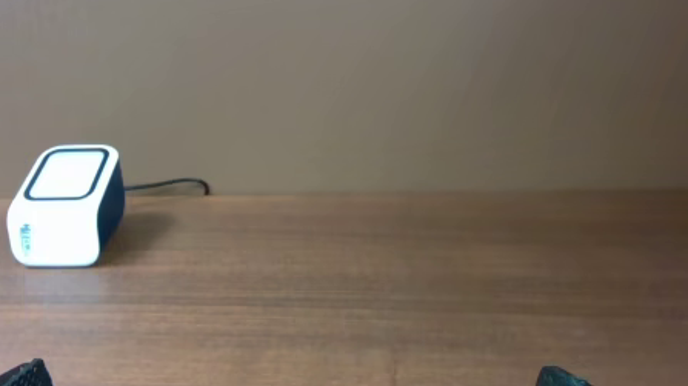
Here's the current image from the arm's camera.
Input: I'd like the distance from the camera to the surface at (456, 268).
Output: 48.3 centimeters
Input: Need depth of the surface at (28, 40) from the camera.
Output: 53.1 centimeters
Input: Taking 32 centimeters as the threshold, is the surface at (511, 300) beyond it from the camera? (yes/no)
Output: yes
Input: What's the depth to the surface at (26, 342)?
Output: 36.4 centimeters
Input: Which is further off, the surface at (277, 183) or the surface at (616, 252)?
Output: the surface at (277, 183)
